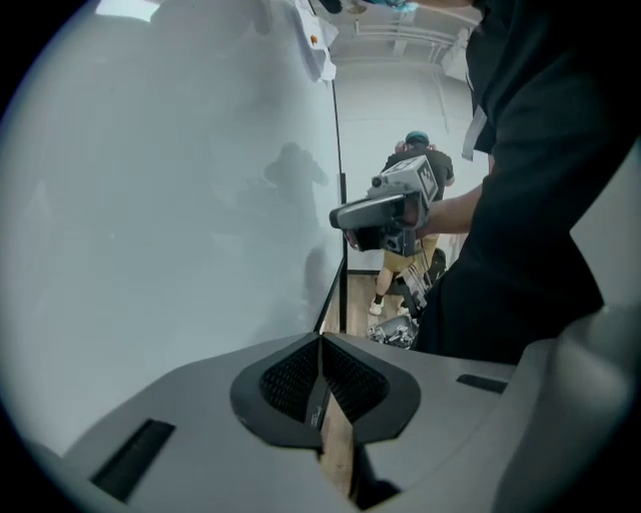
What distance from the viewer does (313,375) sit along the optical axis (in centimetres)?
9.4

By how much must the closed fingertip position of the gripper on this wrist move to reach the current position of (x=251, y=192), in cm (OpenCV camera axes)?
(-6.4, -10.6, 0.1)

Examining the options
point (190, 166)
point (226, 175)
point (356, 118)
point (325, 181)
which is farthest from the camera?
point (356, 118)

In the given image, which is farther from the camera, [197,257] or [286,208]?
[286,208]

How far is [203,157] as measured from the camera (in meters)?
0.066

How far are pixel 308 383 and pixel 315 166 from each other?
0.313 meters

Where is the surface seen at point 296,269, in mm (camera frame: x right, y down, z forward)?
(-32, 15, 201)

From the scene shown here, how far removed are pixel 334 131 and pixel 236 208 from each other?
1.645 feet

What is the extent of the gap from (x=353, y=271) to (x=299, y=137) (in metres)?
1.940

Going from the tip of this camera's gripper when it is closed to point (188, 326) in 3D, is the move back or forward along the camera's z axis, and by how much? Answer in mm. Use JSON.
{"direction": "back", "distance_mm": 47}

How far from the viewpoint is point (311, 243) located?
0.254m

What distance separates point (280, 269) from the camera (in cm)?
16.1

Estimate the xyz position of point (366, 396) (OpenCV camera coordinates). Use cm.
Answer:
(2.3, 7.1, 6.0)

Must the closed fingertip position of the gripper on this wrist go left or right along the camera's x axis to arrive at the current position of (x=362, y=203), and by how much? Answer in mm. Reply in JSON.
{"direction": "right", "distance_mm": 42}

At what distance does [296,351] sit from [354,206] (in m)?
0.158

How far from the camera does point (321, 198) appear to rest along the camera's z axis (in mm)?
297

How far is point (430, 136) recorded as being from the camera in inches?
54.35

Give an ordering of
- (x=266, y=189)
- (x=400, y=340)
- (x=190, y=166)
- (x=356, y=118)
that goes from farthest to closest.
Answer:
(x=356, y=118) → (x=400, y=340) → (x=266, y=189) → (x=190, y=166)

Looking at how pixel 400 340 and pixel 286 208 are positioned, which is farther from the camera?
pixel 400 340

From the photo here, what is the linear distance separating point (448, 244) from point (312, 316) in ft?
7.629

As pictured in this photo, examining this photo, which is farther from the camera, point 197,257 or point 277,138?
point 277,138

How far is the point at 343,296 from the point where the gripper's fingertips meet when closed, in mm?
614

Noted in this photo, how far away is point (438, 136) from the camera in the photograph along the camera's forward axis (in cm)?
134.8

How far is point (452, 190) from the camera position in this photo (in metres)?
1.537

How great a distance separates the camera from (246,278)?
11.1 cm

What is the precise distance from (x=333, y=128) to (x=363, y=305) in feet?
4.609

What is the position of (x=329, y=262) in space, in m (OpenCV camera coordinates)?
(0.020, 0.011, 0.375)
